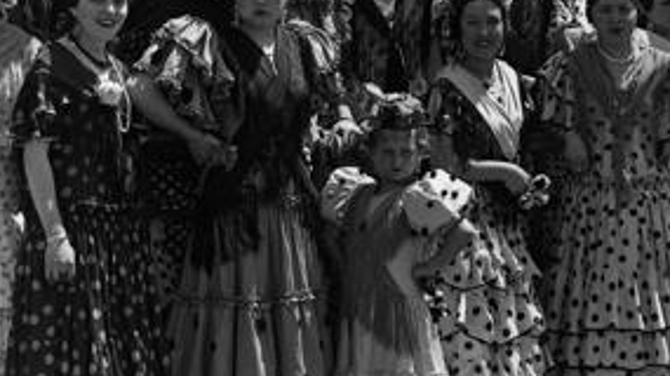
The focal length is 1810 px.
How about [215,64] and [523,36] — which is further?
[523,36]

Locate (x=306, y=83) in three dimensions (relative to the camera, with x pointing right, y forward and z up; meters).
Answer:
(-0.09, 5.63, 0.33)

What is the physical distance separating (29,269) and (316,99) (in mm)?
1110

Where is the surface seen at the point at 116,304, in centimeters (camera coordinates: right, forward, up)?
(-64, 525, -34)

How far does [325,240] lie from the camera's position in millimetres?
5822

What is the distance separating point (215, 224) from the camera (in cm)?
553

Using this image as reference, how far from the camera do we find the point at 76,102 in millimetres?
5207

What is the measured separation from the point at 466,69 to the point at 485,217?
20.0 inches

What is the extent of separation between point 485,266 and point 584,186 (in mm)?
624

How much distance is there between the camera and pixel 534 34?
256 inches

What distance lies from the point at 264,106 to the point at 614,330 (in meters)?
1.64

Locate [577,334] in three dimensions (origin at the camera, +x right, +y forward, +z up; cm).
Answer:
(86, 642, -52)

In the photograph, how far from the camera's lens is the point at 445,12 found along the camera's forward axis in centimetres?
601

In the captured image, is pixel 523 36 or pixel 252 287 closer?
pixel 252 287

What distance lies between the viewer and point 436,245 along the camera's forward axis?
5.76m

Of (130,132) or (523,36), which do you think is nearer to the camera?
(130,132)

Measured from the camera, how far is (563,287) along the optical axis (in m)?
6.46

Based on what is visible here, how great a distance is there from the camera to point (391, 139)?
18.8 feet

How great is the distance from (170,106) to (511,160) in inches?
50.6

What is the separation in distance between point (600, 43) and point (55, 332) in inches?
91.9

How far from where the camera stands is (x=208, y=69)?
5455mm
